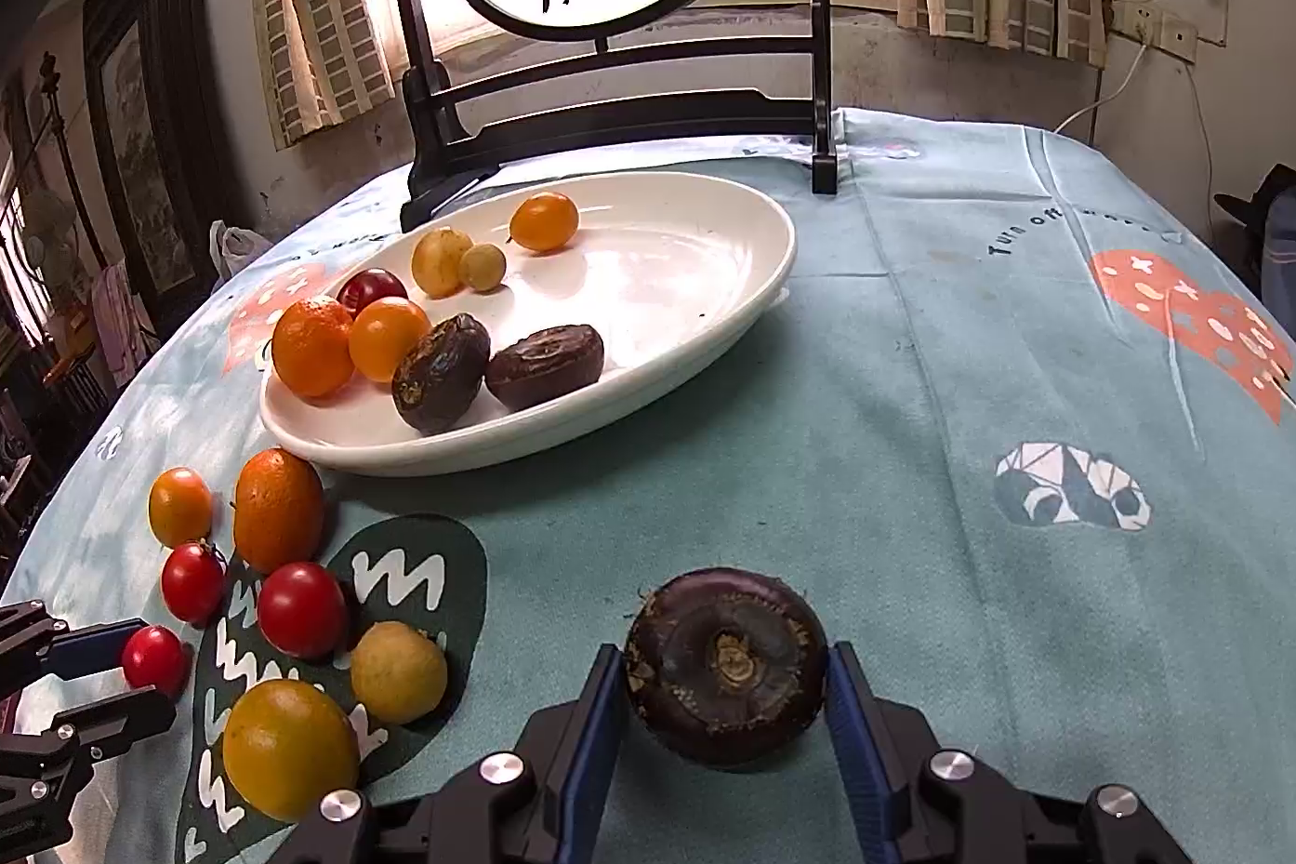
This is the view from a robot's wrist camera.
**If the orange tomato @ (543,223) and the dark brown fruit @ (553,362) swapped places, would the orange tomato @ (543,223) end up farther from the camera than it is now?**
no

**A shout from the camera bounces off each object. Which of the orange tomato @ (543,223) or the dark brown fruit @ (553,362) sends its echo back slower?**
the orange tomato

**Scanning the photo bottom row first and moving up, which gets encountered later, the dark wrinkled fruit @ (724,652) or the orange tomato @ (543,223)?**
the orange tomato

